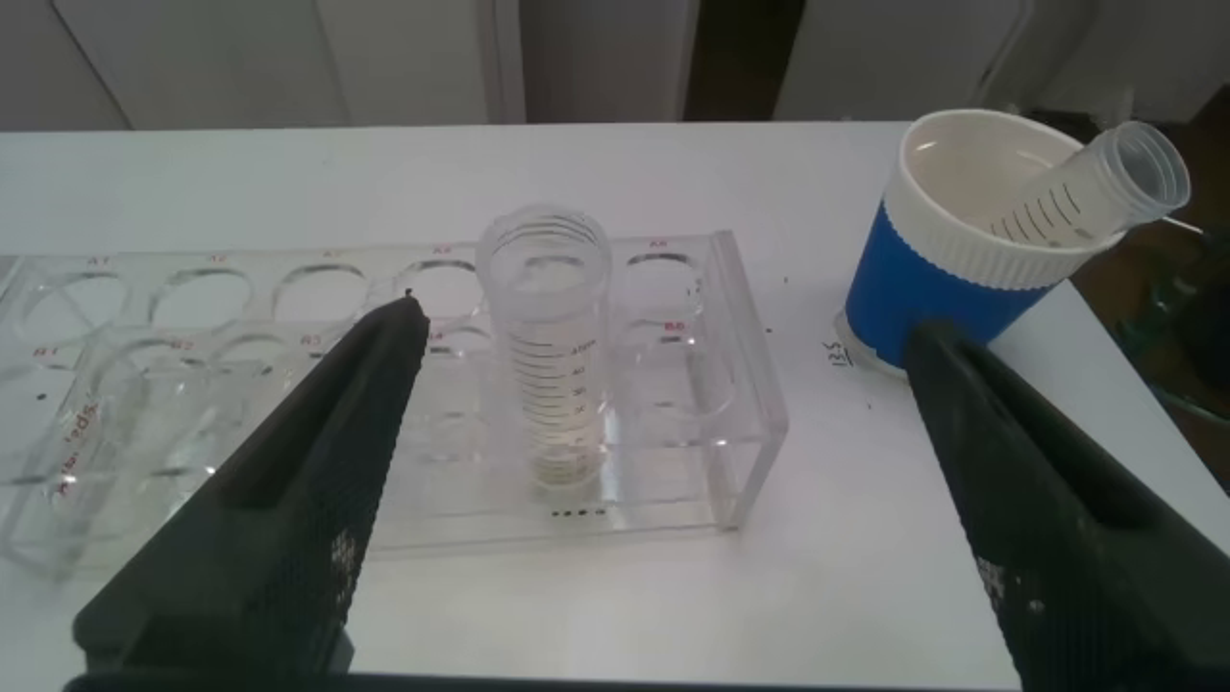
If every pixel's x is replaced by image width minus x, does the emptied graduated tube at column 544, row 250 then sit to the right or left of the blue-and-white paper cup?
right
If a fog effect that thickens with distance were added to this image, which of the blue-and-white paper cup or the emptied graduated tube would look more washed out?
the blue-and-white paper cup
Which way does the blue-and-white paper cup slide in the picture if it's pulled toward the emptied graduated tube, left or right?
left
